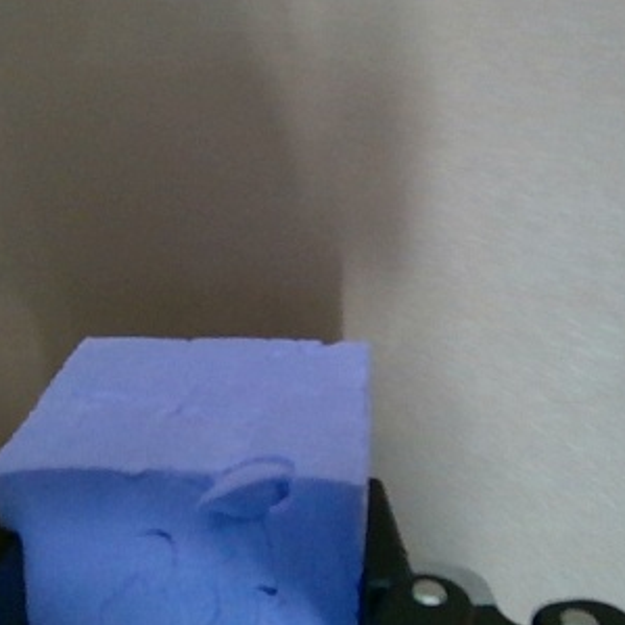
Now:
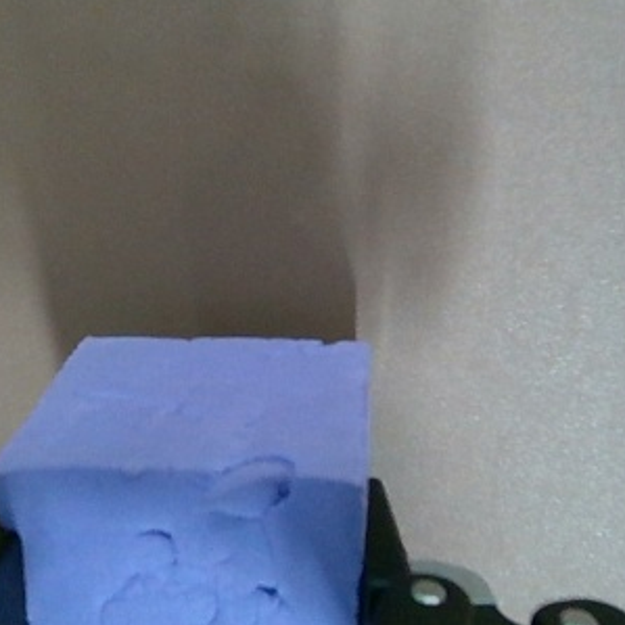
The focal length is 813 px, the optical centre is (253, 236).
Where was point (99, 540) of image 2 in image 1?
moved
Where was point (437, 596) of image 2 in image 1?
on the gripper
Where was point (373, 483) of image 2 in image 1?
on the gripper
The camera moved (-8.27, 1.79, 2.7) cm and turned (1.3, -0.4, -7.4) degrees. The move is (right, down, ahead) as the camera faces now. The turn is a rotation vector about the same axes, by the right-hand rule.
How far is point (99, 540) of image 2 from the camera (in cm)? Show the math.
Match in image 1: it moved, so can't triangulate
Depth ~ 12.7 cm
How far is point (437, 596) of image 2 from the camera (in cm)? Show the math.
Match in image 1: it moves with the camera, so can't triangulate
Depth ~ 11.3 cm
